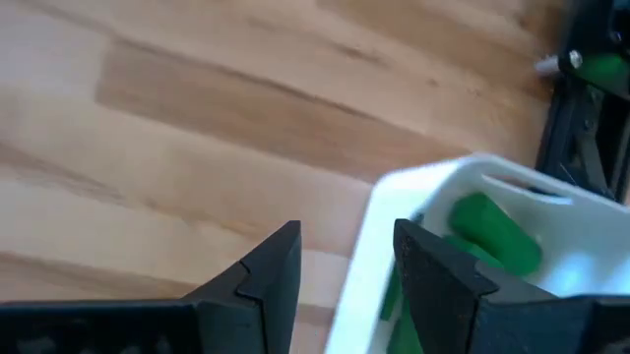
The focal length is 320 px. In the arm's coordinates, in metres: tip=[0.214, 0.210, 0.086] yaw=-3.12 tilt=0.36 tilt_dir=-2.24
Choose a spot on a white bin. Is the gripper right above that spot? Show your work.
White bin: at (576, 222)
Spot straight below the gripper: (299, 194)
Offset right in the picture ~ 0.170 m
Offset up in the picture ~ -0.017 m
Picture right, in the arm's axes = (cos(yaw), sin(yaw)) = (cos(-3.12), sin(-3.12)) = (-1.000, -0.022)
Picture up, in the arm's axes = (-sin(yaw), cos(yaw)) = (0.022, -1.000)
Move = offset right * picture right + offset up * picture up = 0.170 * (-1.000, -0.022) + (-0.017) * (0.022, -1.000) = (-0.170, 0.013) m
Target = tip + move = (0.214, 0.210) + (-0.170, 0.013) = (0.044, 0.223) m
Length of the move = sqrt((-0.170)**2 + 0.013**2) = 0.170 m
Lined up (within 0.02 m)? 0.170 >= 0.02, so no
